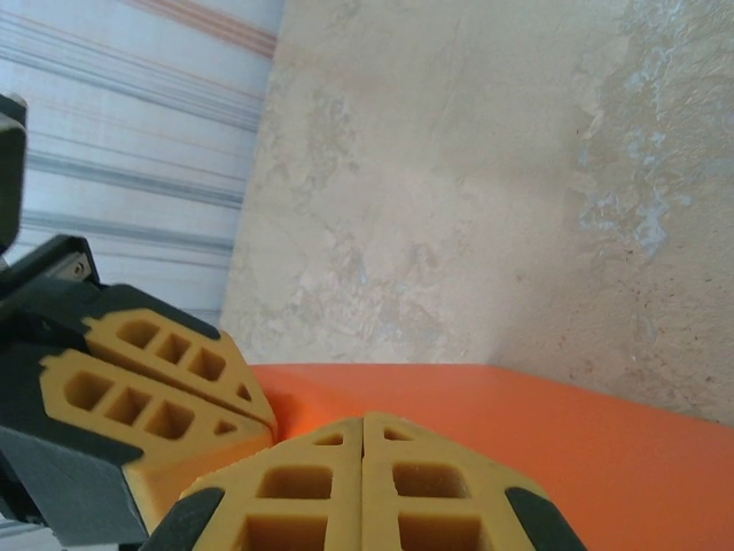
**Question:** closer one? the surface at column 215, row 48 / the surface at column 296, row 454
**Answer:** The surface at column 296, row 454

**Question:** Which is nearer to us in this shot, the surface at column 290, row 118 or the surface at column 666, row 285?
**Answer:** The surface at column 666, row 285

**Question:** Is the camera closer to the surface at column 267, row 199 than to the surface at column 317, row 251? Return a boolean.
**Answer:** False

